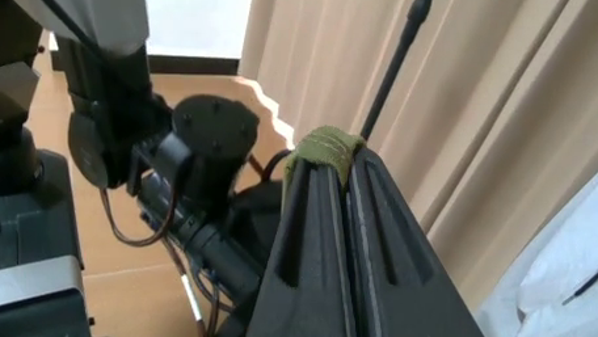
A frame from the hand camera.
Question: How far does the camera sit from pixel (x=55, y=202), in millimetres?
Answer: 570 millimetres

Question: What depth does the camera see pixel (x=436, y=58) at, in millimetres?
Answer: 899 millimetres

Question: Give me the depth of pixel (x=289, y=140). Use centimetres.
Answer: 158.7 centimetres

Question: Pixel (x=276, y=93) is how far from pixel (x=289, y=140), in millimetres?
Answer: 183 millimetres

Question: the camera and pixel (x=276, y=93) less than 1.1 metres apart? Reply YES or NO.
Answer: NO

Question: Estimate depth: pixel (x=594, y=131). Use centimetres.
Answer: 61.3 centimetres

